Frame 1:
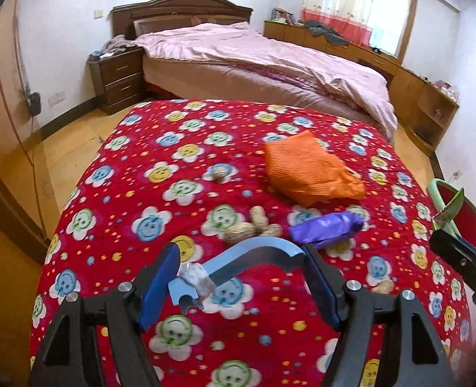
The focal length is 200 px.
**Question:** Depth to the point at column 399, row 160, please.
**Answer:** 32.2 cm

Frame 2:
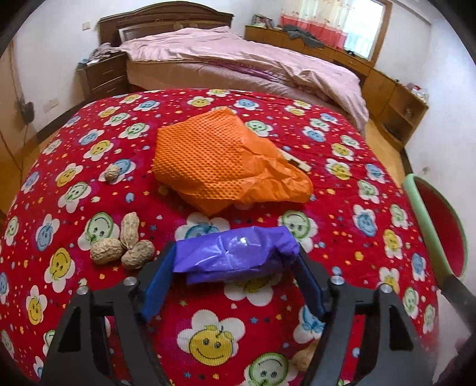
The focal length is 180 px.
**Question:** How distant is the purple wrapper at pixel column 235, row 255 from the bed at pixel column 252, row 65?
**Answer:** 96.3 cm

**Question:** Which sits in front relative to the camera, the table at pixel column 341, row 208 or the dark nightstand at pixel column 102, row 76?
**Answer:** The table

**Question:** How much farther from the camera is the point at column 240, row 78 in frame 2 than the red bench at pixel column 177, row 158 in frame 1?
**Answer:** 52.2 cm

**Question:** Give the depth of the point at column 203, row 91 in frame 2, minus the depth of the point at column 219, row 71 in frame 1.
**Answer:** -72.9 cm

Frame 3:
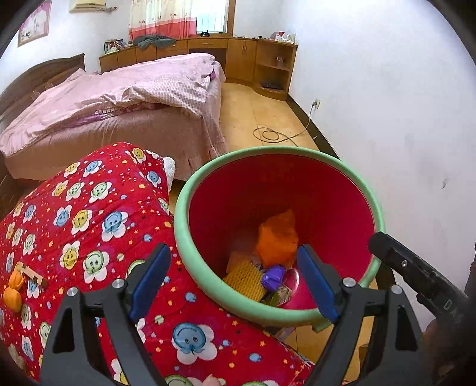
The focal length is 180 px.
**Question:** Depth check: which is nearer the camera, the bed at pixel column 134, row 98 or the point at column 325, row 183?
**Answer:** The point at column 325, row 183

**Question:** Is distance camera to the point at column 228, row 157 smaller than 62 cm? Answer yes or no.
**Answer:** Yes

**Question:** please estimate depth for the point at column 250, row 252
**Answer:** 36.4 cm

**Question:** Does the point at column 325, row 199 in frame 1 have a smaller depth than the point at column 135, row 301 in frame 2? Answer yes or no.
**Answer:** No

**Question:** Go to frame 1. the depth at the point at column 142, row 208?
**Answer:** 19.7 cm

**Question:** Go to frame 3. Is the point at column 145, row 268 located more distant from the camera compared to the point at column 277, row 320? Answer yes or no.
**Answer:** No

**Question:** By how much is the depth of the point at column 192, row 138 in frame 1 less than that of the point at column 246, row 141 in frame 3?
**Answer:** 106.1 cm

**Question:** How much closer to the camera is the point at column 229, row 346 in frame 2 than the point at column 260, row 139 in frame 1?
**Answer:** 21.7 cm

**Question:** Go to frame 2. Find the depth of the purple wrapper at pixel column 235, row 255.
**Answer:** 10.0 cm

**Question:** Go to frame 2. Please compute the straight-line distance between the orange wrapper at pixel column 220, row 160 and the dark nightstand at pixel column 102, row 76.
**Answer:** 175.7 cm

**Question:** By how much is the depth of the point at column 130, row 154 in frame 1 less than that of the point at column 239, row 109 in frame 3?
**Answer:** 153.2 cm

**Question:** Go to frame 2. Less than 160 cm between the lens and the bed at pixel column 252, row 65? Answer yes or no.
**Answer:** Yes

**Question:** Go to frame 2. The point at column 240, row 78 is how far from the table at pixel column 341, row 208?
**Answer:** 86.7 cm

